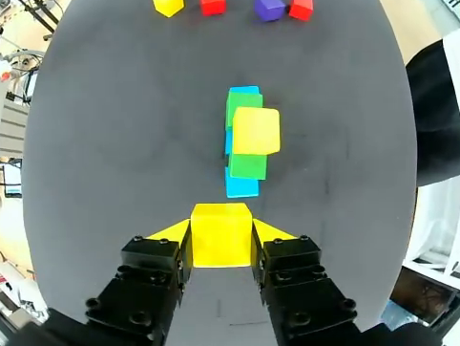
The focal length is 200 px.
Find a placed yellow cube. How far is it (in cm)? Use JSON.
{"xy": [255, 124], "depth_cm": 13.6}
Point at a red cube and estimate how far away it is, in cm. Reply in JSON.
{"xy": [213, 0], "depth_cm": 21.2}
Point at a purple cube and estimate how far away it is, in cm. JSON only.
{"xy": [270, 8], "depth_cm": 21.4}
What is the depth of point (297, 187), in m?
0.22
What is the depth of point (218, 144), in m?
0.22
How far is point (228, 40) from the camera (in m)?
0.23
